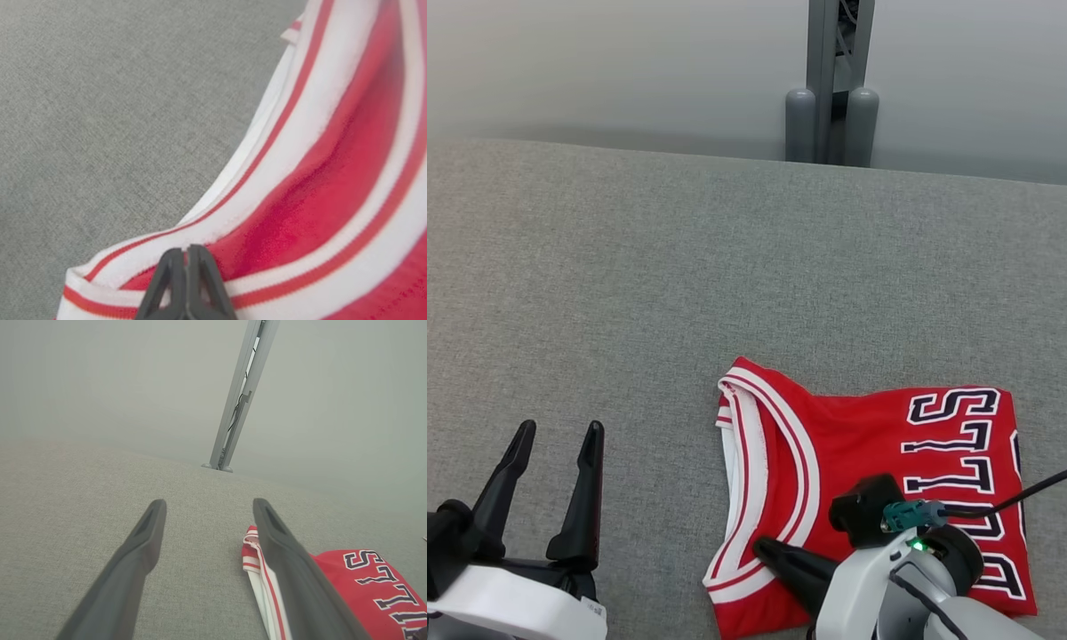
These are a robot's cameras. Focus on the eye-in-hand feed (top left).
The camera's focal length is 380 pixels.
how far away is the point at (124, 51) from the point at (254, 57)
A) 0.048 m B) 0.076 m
B
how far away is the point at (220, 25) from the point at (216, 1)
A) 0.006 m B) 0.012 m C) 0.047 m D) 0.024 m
D
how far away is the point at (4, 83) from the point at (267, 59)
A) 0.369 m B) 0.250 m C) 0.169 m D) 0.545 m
C
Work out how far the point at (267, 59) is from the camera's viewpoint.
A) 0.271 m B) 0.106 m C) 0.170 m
C
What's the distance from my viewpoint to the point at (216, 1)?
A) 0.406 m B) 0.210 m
B
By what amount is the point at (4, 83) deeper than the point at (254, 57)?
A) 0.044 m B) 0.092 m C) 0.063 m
C
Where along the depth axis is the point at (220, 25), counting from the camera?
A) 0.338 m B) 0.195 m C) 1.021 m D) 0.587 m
B
